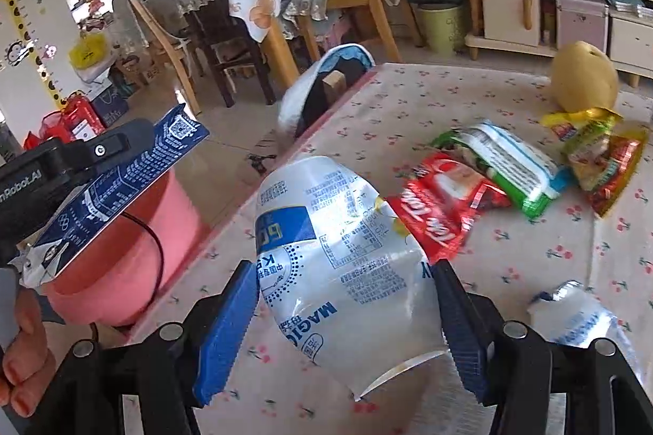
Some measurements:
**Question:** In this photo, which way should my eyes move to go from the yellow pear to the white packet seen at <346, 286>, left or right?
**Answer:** left

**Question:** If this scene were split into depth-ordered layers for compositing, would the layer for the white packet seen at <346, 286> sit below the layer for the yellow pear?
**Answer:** no

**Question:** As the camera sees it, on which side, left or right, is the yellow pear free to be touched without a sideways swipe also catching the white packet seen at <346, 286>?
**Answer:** right

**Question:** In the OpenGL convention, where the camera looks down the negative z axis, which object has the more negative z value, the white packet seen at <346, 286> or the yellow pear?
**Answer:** the yellow pear

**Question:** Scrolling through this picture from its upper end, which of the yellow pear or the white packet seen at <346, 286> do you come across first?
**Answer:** the yellow pear

